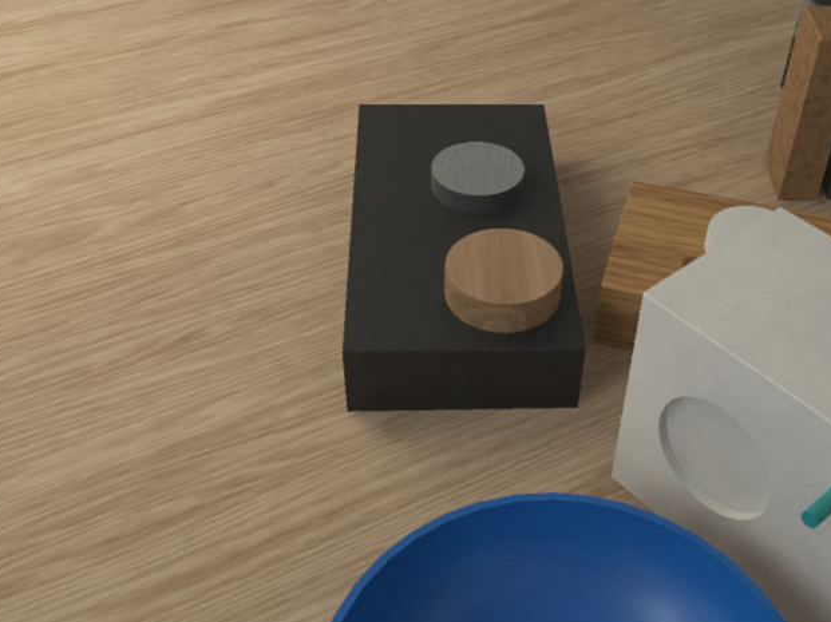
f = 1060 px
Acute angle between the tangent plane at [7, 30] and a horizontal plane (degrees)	0
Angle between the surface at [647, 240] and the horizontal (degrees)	0
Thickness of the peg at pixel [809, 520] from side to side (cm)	0.6
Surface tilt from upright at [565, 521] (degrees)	22
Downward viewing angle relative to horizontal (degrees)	42
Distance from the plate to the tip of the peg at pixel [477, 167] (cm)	1.0
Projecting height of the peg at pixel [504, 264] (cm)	1.5
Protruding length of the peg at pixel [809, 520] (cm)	1.5
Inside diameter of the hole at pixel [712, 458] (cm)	4.7
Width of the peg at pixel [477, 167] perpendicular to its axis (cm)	4.2
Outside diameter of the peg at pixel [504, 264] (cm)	4.6
